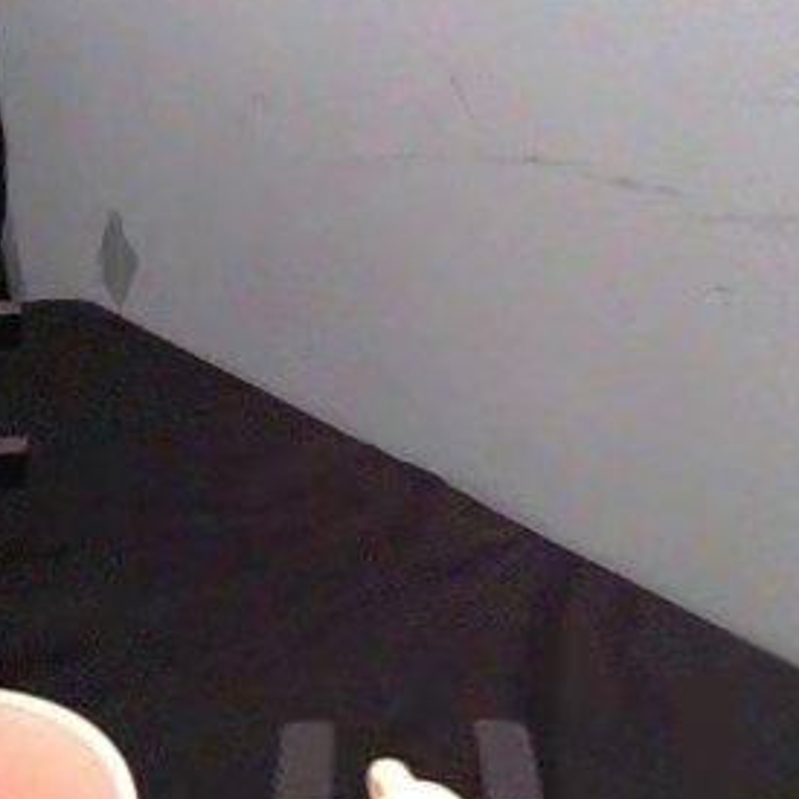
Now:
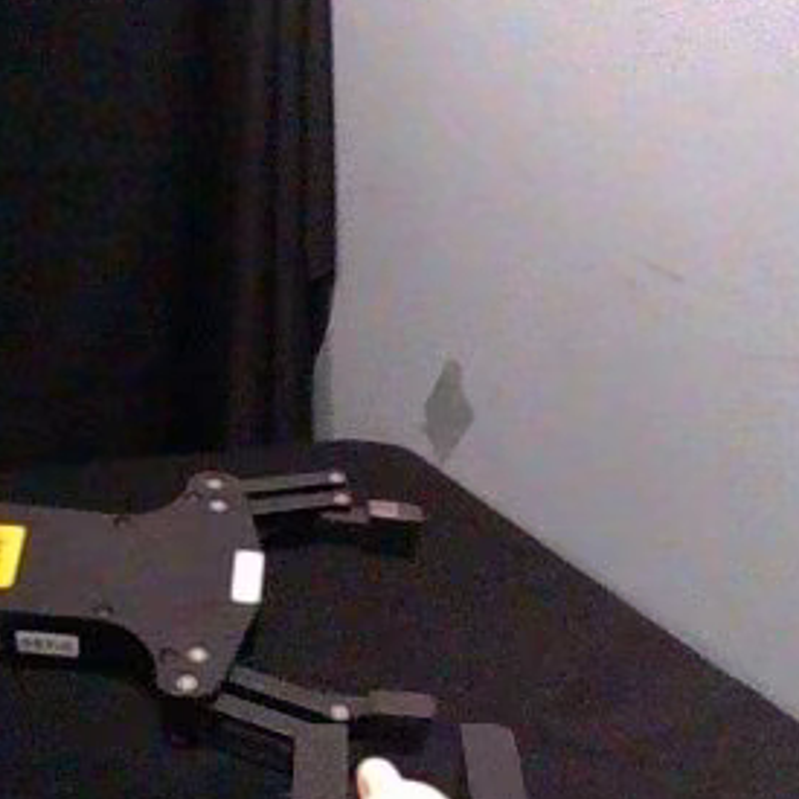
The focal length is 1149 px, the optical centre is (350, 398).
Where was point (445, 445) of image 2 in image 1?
[120, 291]
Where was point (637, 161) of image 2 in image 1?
[229, 3]
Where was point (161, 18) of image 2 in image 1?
out of view
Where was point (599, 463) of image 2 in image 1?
[240, 280]
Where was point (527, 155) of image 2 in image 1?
[144, 9]
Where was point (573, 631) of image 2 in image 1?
[225, 424]
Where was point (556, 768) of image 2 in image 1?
[200, 525]
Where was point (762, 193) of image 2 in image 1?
[322, 20]
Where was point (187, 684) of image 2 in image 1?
out of view
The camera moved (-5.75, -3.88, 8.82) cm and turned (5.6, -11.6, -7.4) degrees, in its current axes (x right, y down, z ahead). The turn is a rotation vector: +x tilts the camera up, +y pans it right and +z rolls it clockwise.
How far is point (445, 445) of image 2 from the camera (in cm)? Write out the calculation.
Same point in image 1: (120, 291)
Lens distortion: small
Corrected for the turn = (120, 291) rotated by (-5.6, 11.6, 7.4) degrees = (364, 391)
Disparity in x = 364 − 445 = -81 px
Pixels from centre = 364 − 350 = 14 px
Depth = (focal length × move right − pixels from centre × move ahead) / disparity = (1149 × (-5.75) − 14 × 8.82) / (-81) = (-6606.75 − 123.48) / (-81) = -6730.23 / (-81) = 83.1 cm
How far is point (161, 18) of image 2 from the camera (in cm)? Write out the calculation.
Same point in image 1: out of view, so can't triangulate
Depth ≈ 91.7 cm
